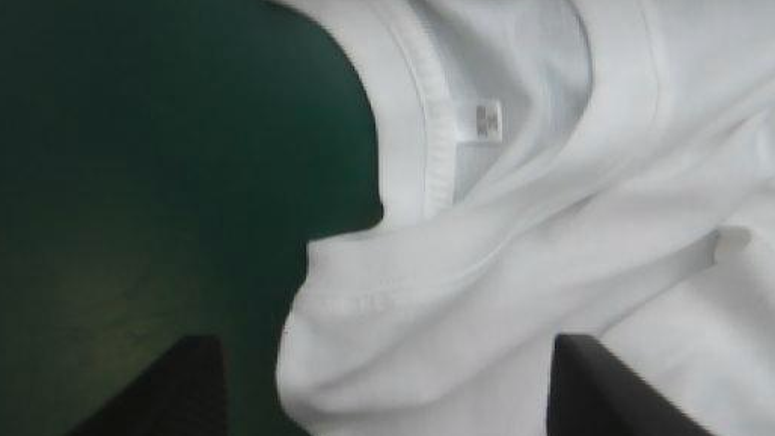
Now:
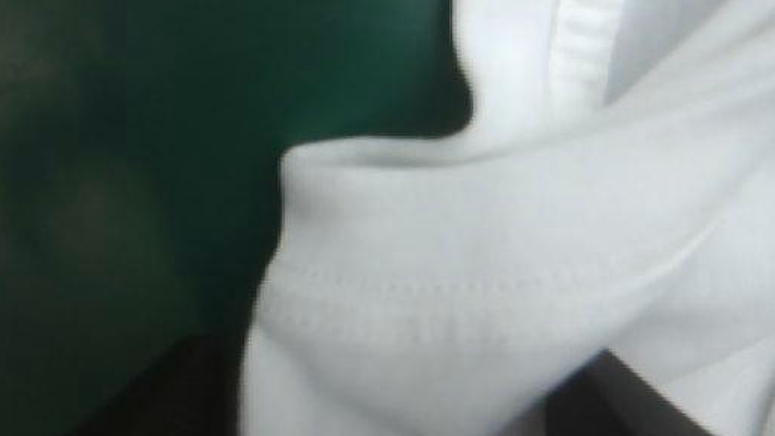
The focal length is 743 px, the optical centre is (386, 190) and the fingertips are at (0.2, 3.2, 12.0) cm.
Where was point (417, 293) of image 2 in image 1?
[359, 287]
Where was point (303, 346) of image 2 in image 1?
[312, 314]
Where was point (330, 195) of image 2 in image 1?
[323, 254]
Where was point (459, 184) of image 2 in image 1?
[379, 244]
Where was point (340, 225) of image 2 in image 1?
[330, 266]
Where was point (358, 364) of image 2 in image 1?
[334, 319]
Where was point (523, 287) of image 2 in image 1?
[401, 280]
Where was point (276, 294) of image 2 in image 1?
[302, 297]
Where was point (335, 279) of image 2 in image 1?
[326, 287]
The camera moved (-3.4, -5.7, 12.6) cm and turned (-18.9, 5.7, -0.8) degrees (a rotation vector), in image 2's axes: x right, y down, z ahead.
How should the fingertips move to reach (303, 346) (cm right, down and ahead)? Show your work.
In image 1: (312, 314)
Lens distortion: small
Without the rotation = (312, 314) rotated by (18.9, -5.7, 0.8) degrees = (236, 65)
Parallax in y = 65 - 346 = -281 px
Pixels from centre = 65 - 190 = -125 px
Depth = (focal length * move down - pixels from centre * move ahead) / parallax = (743 * (-5.7) - (-125) * 12.6) / (-281) = (-4235.1 - (-1575)) / (-281) = -2660.1 / (-281) = 9.5 cm
Right of the camera = (x - centre x) * depth / focal length = (303 - 386) * 9.5 / 743 = -1.1 cm
Down from the camera = (y - centre y) * depth / focal length = (346 - 190) * 9.5 / 743 = 2.0 cm
Offset = (right, down, depth) - fingertips = (-1.1, 2.0, 9.5) - (0.2, 3.2, 12.0) = (-1.3, -1.2, -2.5) cm
If I closed now, would that point be between the fingertips? no
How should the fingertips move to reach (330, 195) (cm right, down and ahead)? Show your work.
In image 1: (323, 254)
Lens distortion: small
Without the rotation = (323, 254) rotated by (18.9, -5.7, 0.8) degrees = (245, 3)
Parallax in y = 3 - 195 = -192 px
Pixels from centre = 3 - 190 = -187 px
Depth = (focal length * move down - pixels from centre * move ahead) / parallax = (743 * (-5.7) - (-187) * 12.6) / (-192) = (-4235.1 - (-2356.2)) / (-192) = -1878.9 / (-192) = 9.8 cm
Right of the camera = (x - centre x) * depth / focal length = (330 - 386) * 9.8 / 743 = -0.7 cm
Down from the camera = (y - centre y) * depth / focal length = (195 - 190) * 9.8 / 743 = 0.1 cm
Offset = (right, down, depth) - fingertips = (-0.7, 0.1, 9.8) - (0.2, 3.2, 12.0) = (-0.9, -3.1, -2.2) cm
If I closed now, would that point be between the fingertips? no
